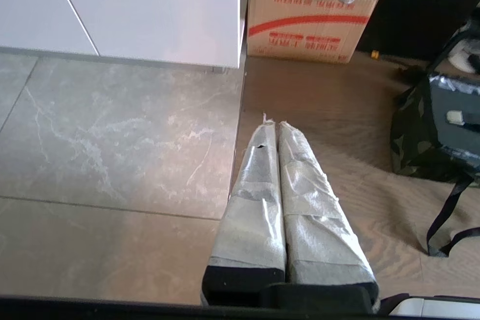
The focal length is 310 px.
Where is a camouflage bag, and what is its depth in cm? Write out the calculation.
Location: (473, 130)
Opposite edges: (473, 80), (473, 236)
Size in the image = 236 - 80 = 156 px
Actual size: about 36.9 cm
Depth = focal length * actual size / size in the image = 310 * 36.9 / 156 = 73.3 cm
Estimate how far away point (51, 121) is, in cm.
83.4
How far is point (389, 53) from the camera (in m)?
0.967
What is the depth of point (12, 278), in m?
0.661
